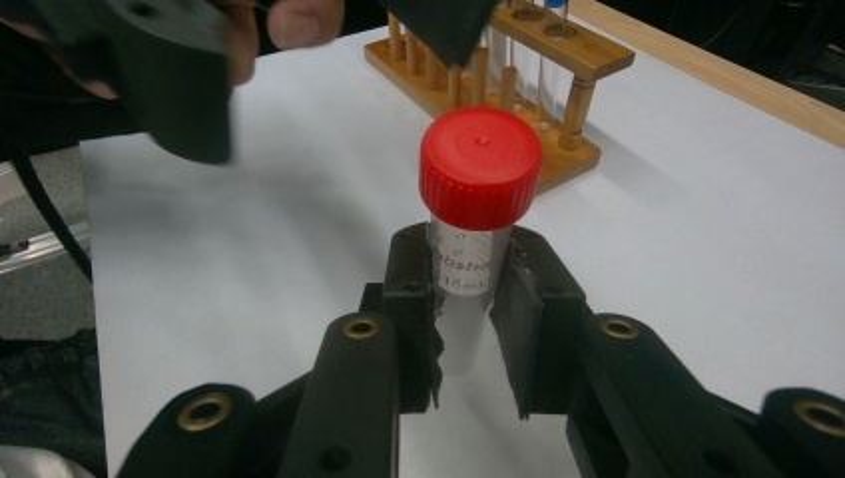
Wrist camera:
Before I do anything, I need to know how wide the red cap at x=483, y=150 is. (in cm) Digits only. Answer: 2
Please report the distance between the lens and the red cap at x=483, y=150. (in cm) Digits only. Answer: 6
